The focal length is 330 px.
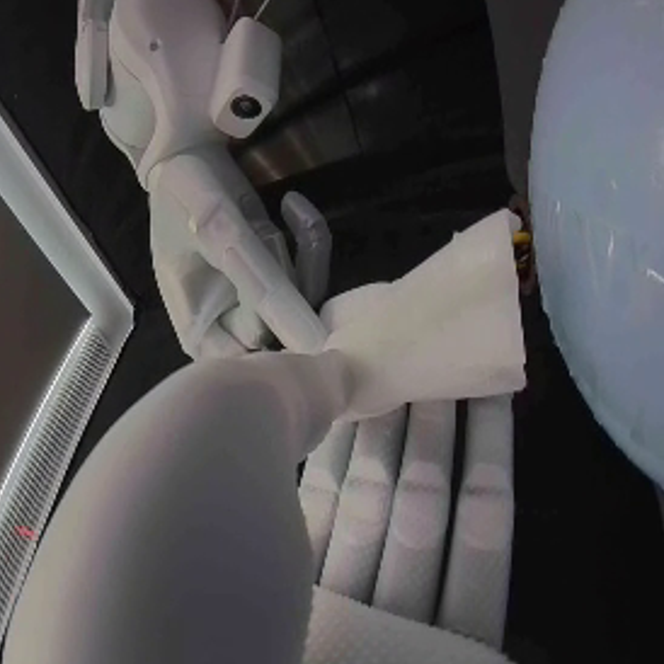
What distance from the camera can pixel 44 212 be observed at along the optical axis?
1.120 m

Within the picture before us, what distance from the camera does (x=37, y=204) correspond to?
109.0 centimetres

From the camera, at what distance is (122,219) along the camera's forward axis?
1248mm

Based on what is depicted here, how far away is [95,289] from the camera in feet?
4.286

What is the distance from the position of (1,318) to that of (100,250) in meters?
0.574

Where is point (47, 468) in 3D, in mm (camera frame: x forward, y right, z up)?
(922, -1131, -395)

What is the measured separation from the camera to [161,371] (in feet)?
3.714

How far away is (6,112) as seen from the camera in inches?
37.00

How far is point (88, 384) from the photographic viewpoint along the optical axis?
118.2 cm

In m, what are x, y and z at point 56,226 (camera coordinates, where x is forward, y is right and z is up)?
(1.168, -1.228, 0.479)

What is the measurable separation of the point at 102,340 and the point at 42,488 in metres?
0.625

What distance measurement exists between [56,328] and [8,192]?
0.589 m

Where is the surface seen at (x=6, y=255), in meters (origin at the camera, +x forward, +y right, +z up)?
(0.937, -1.326, 0.361)

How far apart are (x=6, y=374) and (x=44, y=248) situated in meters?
0.509

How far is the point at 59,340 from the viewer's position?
1104mm

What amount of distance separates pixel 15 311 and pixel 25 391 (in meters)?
0.284

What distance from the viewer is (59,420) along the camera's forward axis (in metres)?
1.021
